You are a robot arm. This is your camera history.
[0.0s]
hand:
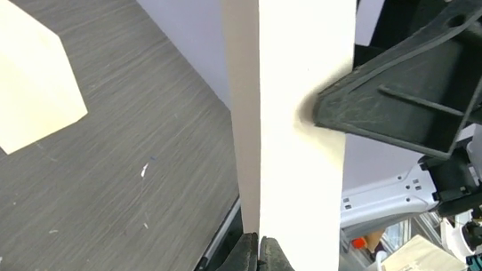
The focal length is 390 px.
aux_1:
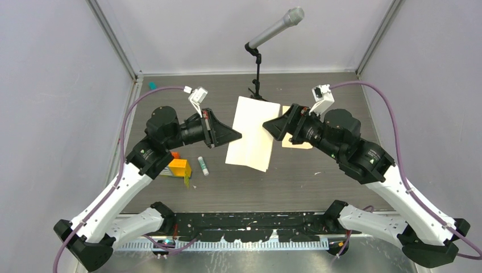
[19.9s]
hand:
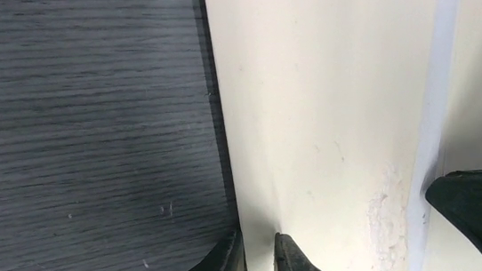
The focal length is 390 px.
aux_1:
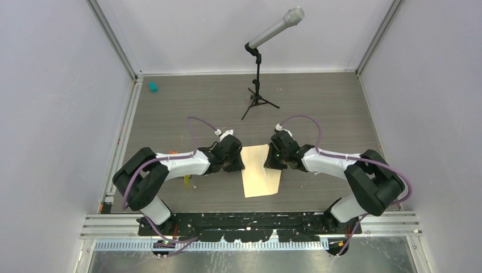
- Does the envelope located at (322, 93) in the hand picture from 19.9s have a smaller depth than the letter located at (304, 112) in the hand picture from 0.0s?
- Yep.
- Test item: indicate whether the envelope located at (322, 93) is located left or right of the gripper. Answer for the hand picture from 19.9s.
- Right.
